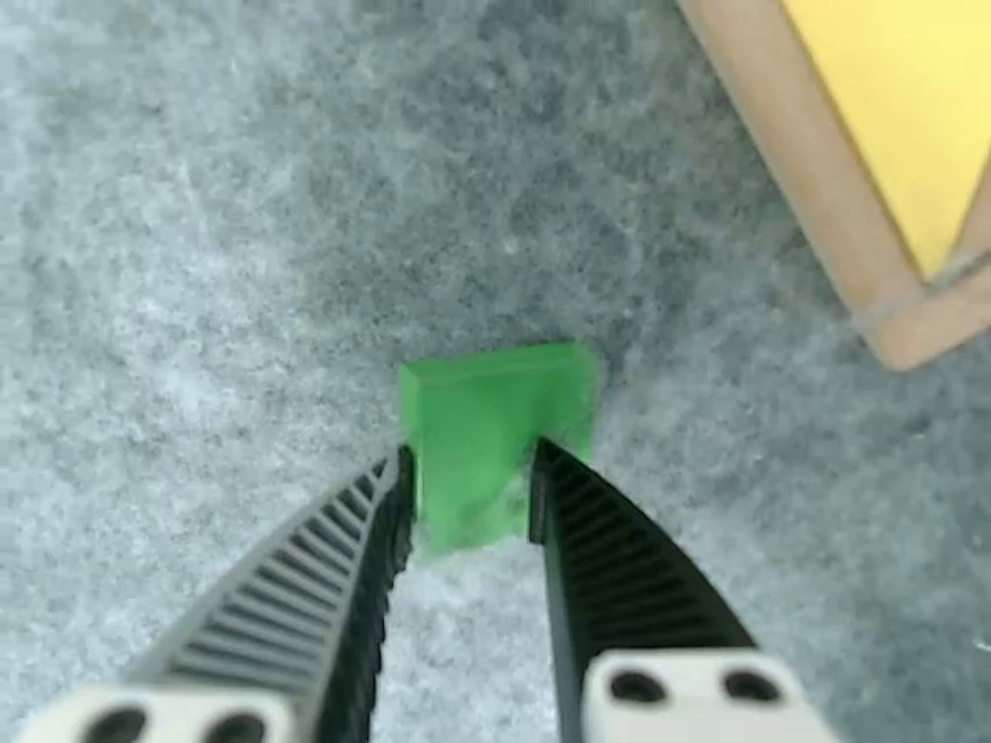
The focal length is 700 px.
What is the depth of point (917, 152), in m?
0.103
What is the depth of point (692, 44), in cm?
10.8
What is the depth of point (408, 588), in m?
0.153
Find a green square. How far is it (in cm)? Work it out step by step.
Position in the image: (496, 443)
Opposite edges: (493, 349), (519, 535)
Size in the image = sqrt((519 - 493)**2 + (535 - 349)**2) = 188 px
Actual size ~ 3.7 cm
Distance from the camera = focal length * actual size / size in the image = 700 * 3.7 / 188 = 13.8 cm
